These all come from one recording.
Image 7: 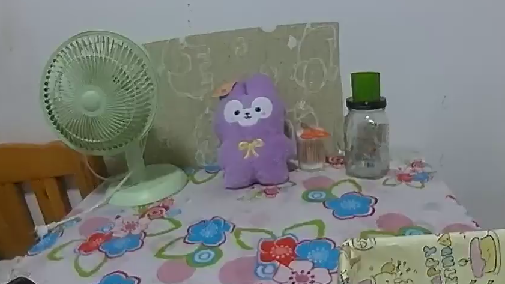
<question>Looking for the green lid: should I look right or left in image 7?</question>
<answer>right</answer>
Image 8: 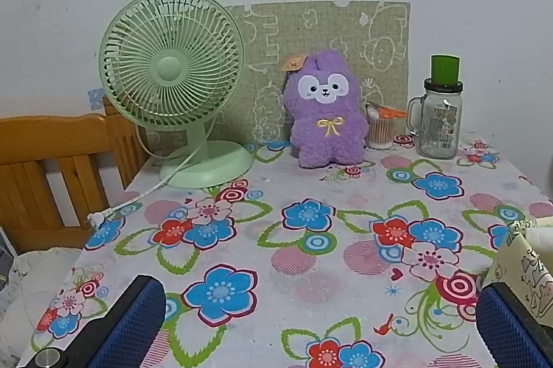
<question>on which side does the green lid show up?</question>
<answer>right</answer>
